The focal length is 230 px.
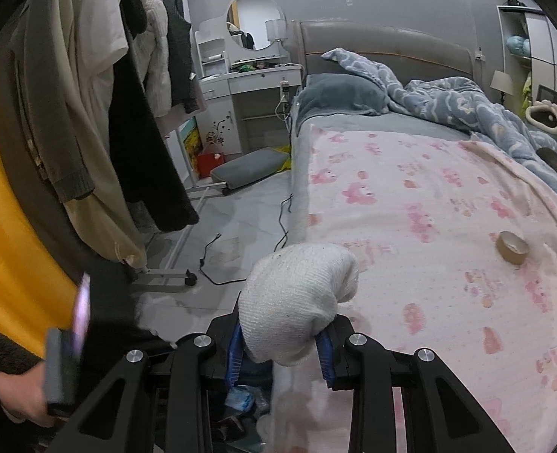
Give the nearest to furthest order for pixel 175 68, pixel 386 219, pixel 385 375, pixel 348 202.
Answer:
pixel 385 375 < pixel 386 219 < pixel 348 202 < pixel 175 68

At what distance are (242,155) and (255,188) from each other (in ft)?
1.553

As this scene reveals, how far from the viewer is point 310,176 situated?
16.61 inches

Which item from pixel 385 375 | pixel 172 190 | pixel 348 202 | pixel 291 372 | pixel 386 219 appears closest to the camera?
pixel 385 375

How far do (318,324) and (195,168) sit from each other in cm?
156.8

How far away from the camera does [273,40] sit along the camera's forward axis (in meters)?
1.233

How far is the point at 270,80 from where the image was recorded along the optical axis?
1300 mm

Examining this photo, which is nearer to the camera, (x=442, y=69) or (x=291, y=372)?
(x=291, y=372)

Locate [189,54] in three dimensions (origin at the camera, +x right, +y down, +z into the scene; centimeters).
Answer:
(-37.9, -74.2, 74.0)

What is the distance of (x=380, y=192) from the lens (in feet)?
1.072

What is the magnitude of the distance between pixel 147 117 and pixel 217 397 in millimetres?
688

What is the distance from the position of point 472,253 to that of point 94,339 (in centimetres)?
34.8

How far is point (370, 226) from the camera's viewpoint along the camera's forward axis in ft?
0.886

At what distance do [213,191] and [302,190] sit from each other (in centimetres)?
98.5

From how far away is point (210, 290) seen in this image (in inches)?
30.52

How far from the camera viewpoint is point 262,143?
181.3 cm

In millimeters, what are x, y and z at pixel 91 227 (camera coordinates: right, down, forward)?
(-475, -3, 449)

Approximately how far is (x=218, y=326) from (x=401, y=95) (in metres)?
1.145

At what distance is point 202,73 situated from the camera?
4.694 ft

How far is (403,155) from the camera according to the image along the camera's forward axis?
1.420 feet

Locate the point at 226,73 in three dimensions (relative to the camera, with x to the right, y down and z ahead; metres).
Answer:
(-0.392, -1.159, 1.443)

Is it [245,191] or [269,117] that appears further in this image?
[269,117]

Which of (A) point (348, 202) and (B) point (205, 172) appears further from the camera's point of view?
(B) point (205, 172)
